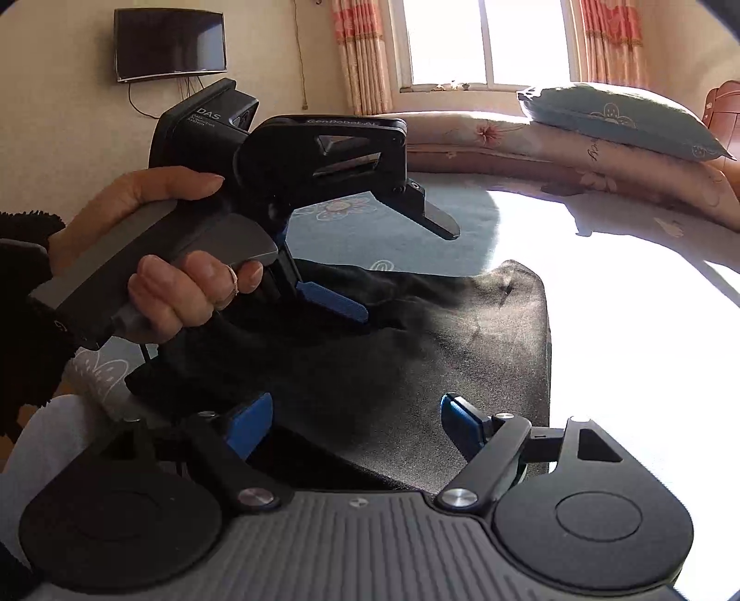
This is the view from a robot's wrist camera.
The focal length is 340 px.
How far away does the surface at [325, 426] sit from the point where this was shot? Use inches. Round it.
I'd estimate 8 in.

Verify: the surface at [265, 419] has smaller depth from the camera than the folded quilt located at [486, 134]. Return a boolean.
true

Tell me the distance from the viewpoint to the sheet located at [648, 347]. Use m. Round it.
Roughly 0.24 m.

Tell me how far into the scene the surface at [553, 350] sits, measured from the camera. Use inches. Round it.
It's roughly 10 in from the lens.

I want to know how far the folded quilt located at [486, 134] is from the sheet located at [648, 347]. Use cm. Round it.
Estimated: 87 cm.

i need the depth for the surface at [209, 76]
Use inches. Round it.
The depth is 60 in.

